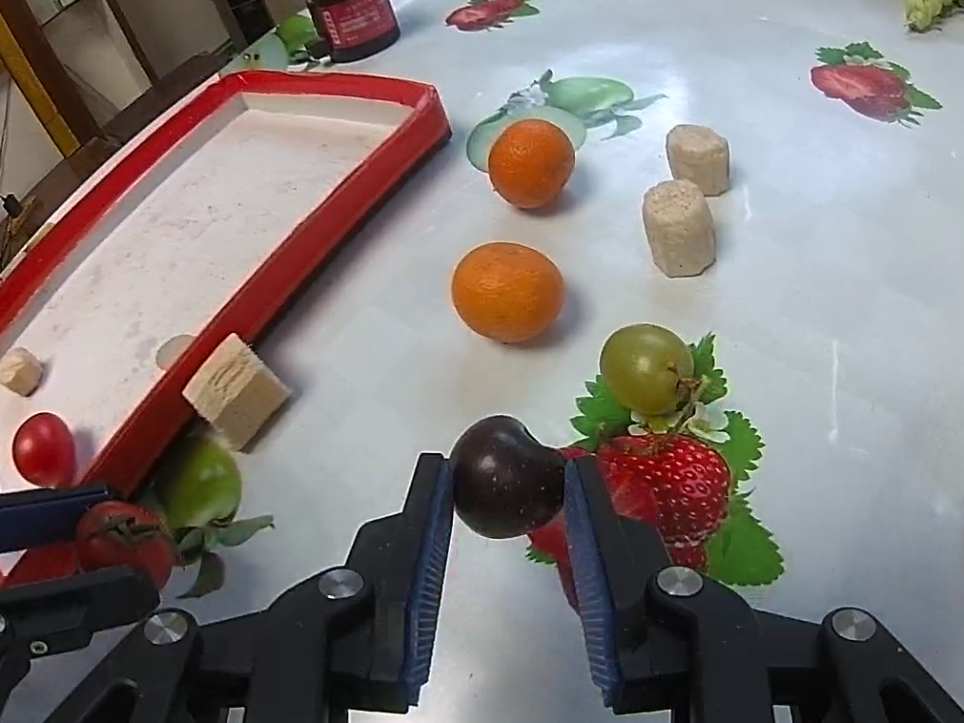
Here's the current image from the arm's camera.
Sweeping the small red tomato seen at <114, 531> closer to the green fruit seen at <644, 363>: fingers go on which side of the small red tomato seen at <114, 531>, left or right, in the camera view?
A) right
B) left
B
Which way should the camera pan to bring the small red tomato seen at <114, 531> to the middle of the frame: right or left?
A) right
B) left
B
